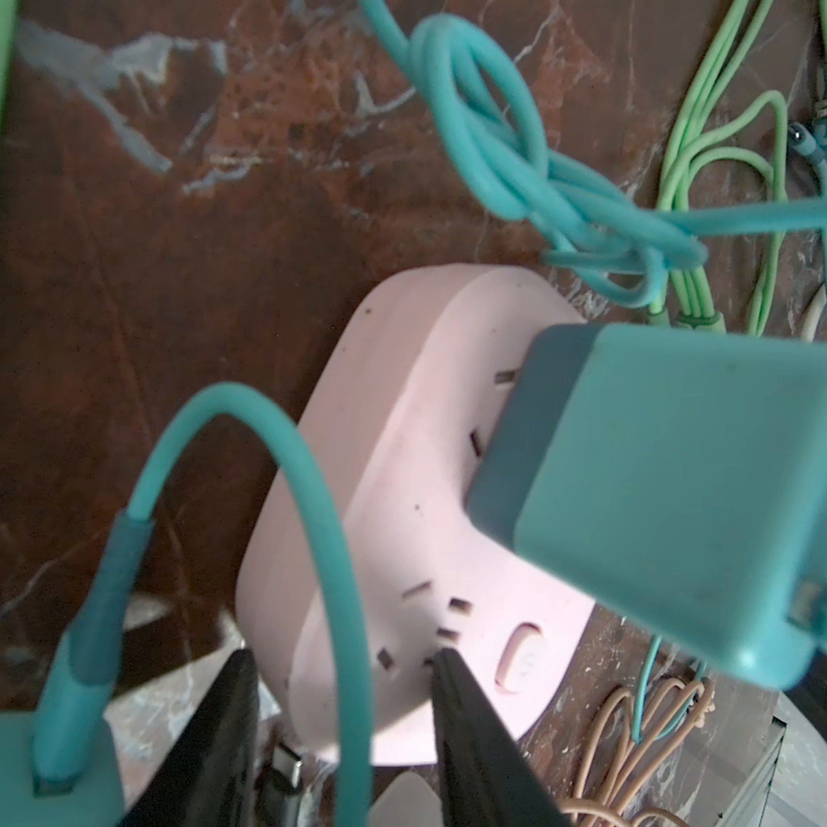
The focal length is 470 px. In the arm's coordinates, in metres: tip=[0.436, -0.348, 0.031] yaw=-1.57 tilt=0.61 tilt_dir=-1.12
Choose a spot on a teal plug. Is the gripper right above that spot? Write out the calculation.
Teal plug: at (85, 667)
Spot straight below the gripper: (341, 680)
Error right in the picture ≈ -0.043 m
Error up in the picture ≈ 0.019 m
Picture right, in the arm's axes = (cos(yaw), sin(yaw)) = (cos(-1.57), sin(-1.57)) = (0.001, -1.000)
Picture up, in the arm's axes = (-sin(yaw), cos(yaw)) = (1.000, 0.001)
Move = error right × picture right + error up × picture up = -0.043 × (0.001, -1.000) + 0.019 × (1.000, 0.001) = (0.019, 0.043) m
New position = tip + move = (0.436, -0.348) + (0.019, 0.043) = (0.455, -0.305) m
Length of the move = √(0.019² + 0.043²) = 0.047 m
Lined up (within 0.02 m)? 0.047 ≥ 0.02, so no
